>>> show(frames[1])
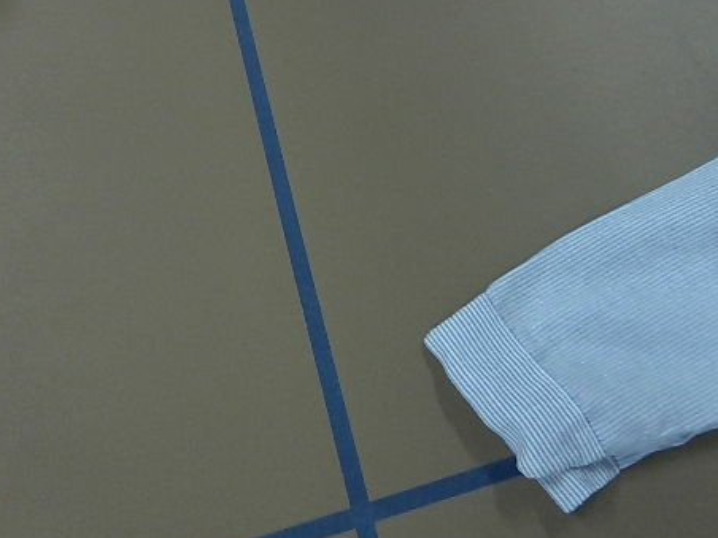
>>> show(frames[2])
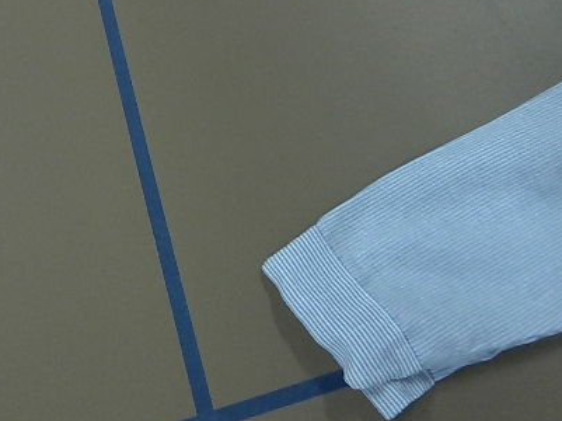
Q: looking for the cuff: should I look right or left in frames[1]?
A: Right.
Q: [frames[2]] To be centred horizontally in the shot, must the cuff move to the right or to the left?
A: Left.
